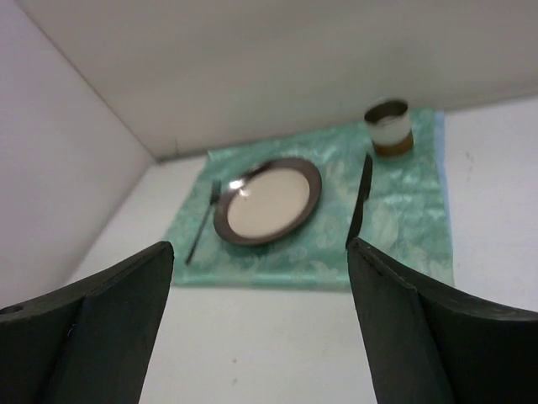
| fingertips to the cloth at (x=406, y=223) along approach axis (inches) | 8 |
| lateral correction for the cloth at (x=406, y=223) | right |
